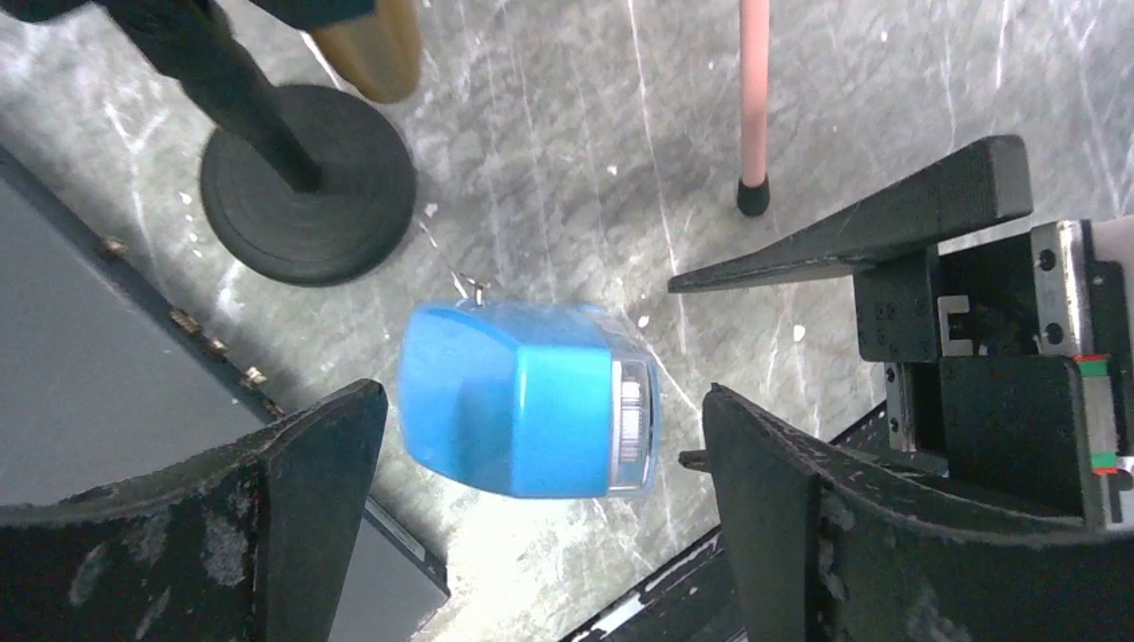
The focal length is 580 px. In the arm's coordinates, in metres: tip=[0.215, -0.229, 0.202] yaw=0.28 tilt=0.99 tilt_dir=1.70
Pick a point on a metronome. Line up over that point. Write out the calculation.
Metronome: pixel (528, 397)
Going straight down, the gripper lands at: (541, 392)
Gap right in the image ~ -0.005 m
Gap up in the image ~ -0.002 m
Image right, in the arm's axes = (cos(yaw), sin(yaw)) = (cos(0.28), sin(0.28)) = (0.961, 0.276)
Image up, in the arm's axes = (-sin(yaw), cos(yaw)) = (-0.276, 0.961)
Move = gap right * image right + gap up * image up = -0.005 * (0.961, 0.276) + (-0.002) * (-0.276, 0.961) = (-0.004, -0.003) m
Target = tip + move = (0.215, -0.229) + (-0.004, -0.003) = (0.211, -0.232) m
Distance to move = sqrt((-0.004)**2 + (-0.003)**2) = 0.005 m
Lined up to begin with (within 0.02 m)? 0.005 < 0.02, so yes
